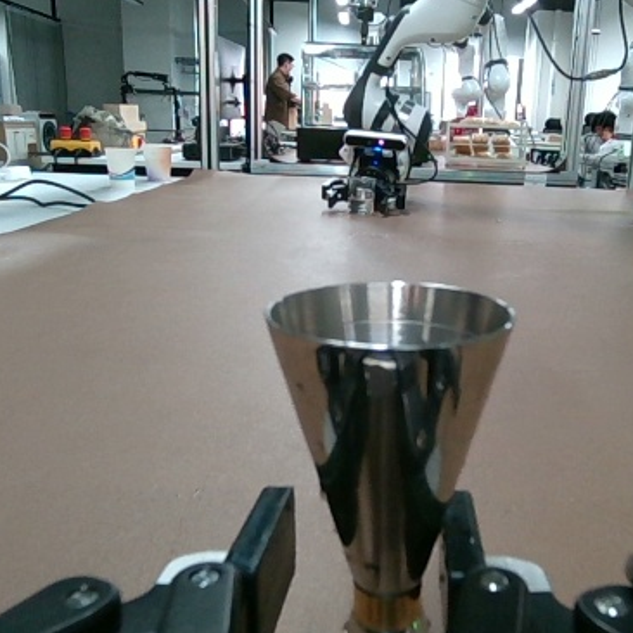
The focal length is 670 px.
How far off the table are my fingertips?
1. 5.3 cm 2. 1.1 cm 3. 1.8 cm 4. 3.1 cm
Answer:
1. 5.3 cm
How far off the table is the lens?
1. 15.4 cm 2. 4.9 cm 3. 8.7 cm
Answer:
1. 15.4 cm
